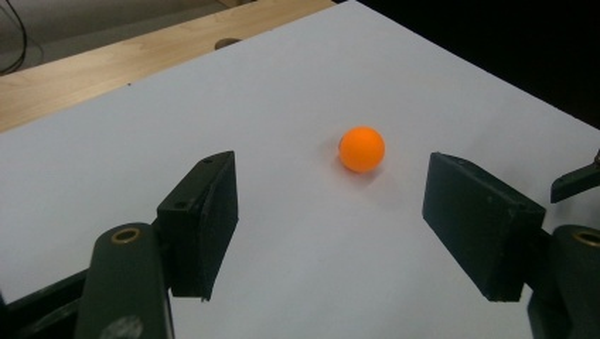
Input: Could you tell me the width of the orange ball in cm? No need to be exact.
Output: About 4cm.
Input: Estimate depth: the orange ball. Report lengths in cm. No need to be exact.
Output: I'd say 26cm.
